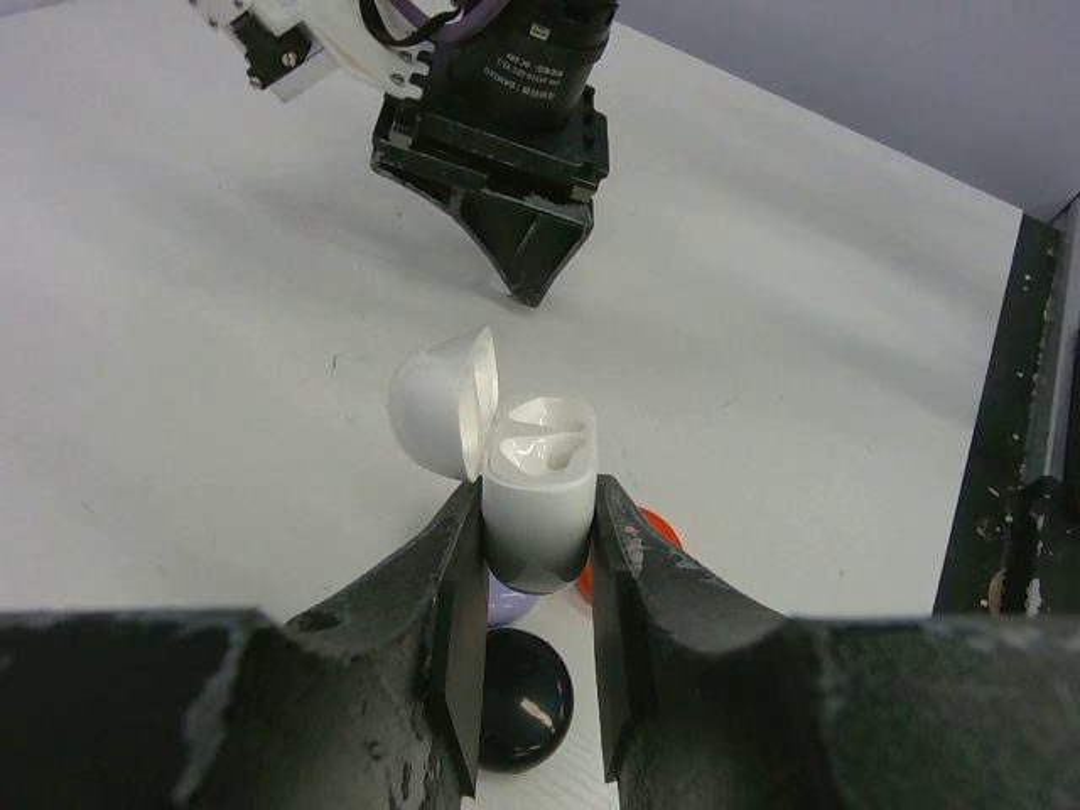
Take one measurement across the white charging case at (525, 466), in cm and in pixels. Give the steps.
True size ≈ 4.6 cm
Endpoints: (436, 344), (588, 551)
Apparent size = √((588 − 436)² + (551 − 344)²) = 257 px
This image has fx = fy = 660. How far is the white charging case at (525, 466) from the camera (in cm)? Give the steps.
Distance = focal length × true size ÷ apparent size = 660 × 4.6 ÷ 257 = 11.8 cm
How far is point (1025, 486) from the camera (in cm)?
37.4
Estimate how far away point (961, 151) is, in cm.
62.6
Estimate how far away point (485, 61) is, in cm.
25.3
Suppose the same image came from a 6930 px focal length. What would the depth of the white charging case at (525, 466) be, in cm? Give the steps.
Distance = focal length × true size ÷ apparent size = 6930 × 4.6 ÷ 257 = 124.0 cm
